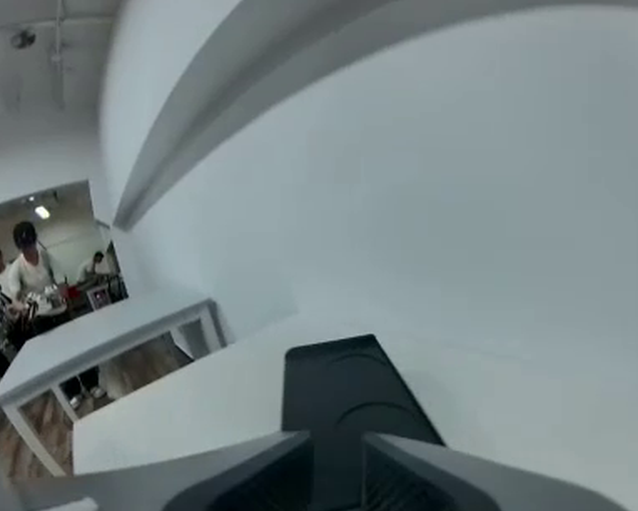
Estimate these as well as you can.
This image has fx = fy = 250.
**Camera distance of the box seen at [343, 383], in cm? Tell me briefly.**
The box seen at [343, 383] sits 25.5 centimetres from the camera.

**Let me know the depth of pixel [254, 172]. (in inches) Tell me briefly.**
The distance from the camera to pixel [254, 172] is 27.2 inches.

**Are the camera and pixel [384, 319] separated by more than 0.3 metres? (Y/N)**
Y.

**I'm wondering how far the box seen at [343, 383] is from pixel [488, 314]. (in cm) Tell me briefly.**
Straight-line distance, pixel [488, 314] to the box seen at [343, 383]: 27.0 centimetres.

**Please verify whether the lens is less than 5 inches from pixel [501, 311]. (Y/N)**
N.

